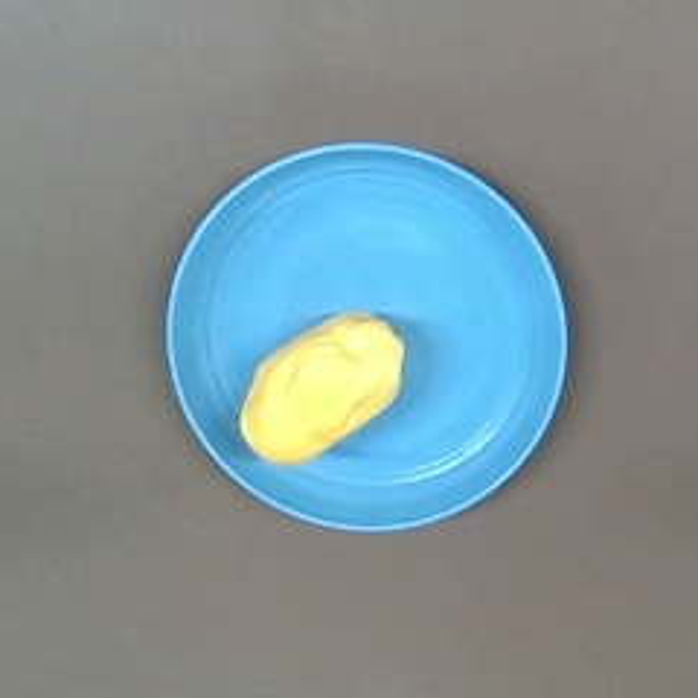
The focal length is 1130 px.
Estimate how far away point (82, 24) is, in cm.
55.0
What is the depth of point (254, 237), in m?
0.566
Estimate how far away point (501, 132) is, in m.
0.560
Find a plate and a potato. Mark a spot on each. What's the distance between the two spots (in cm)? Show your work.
Plate: pixel (350, 225), depth ≈ 56.8 cm
Potato: pixel (324, 385), depth ≈ 53.2 cm
Difference in the image plane ≈ 7.9 cm
Depth difference = 56.8 − 53.2 = 3.6 cm
Straight-line distance = √(difference in the image plane² + depth difference²) = √(7.9² + 3.6²) = 8.7 cm
